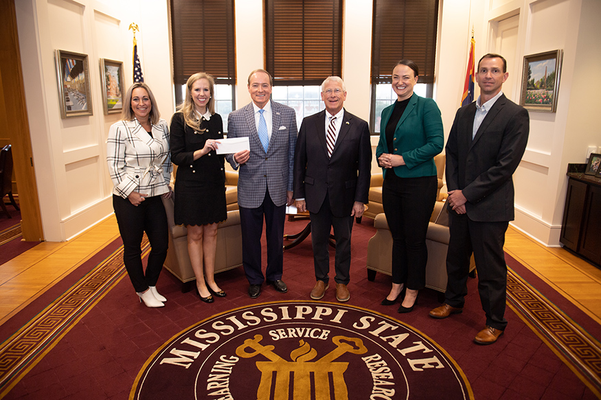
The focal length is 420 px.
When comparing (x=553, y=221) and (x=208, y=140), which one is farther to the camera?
(x=553, y=221)

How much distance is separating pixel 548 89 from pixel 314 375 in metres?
4.45

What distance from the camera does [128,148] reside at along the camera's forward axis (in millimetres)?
3092

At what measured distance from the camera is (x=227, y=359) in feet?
8.93

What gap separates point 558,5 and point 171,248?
5088mm

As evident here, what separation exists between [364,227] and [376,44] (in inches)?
133

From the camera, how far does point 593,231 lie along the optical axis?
4352 mm

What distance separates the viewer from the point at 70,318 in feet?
10.8

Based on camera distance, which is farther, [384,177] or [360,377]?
[384,177]

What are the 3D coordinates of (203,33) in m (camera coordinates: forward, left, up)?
(7.18, 1.67, 2.88)

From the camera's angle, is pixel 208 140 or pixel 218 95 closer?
pixel 208 140

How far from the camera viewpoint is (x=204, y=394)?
94.3 inches

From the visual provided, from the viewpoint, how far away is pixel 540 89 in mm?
5105

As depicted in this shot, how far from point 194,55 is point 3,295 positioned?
195 inches

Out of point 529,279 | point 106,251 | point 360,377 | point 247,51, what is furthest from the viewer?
point 247,51

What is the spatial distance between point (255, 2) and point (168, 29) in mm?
1569

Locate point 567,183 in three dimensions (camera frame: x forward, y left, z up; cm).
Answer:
(481, -309, 19)

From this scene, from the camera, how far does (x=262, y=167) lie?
3.39 metres

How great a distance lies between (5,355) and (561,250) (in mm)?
5431

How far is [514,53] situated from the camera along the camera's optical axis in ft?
20.1

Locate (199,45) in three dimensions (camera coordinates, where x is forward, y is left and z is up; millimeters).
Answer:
(7230, 1756, 2688)

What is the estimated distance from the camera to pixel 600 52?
4570 millimetres

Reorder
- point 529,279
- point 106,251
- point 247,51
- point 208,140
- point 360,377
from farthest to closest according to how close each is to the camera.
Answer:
point 247,51, point 106,251, point 529,279, point 208,140, point 360,377
